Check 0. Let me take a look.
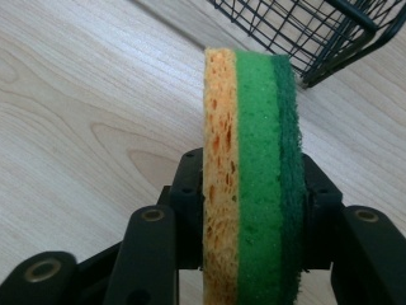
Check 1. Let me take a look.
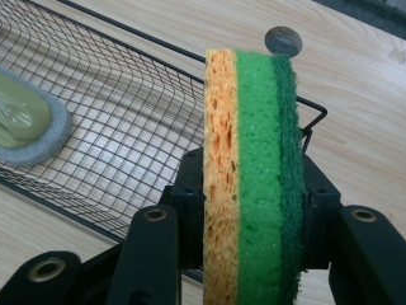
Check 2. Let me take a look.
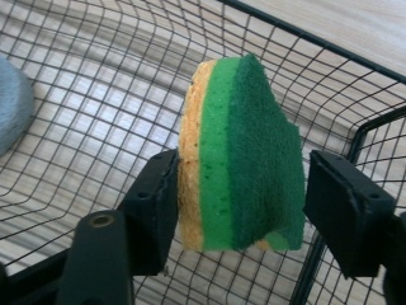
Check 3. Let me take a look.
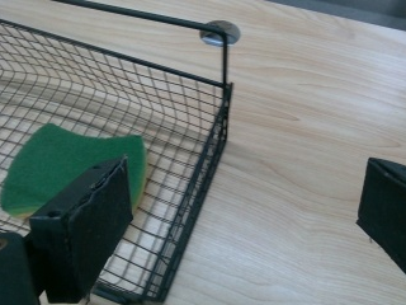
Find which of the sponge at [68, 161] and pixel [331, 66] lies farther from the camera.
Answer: pixel [331, 66]
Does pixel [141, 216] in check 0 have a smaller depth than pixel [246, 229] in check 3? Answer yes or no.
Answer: yes
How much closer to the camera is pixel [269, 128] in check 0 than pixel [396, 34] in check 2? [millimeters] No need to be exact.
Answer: 126
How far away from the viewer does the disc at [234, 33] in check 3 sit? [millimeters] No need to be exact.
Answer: 331
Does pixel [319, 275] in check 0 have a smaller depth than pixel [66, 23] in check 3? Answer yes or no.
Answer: yes
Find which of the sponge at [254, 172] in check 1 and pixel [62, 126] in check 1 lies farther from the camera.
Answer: pixel [62, 126] in check 1
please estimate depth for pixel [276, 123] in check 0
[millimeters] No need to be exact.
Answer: 79
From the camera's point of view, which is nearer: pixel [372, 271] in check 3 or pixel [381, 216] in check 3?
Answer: pixel [381, 216] in check 3
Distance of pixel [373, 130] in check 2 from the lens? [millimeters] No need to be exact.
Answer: 190
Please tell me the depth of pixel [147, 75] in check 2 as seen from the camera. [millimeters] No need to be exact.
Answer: 201
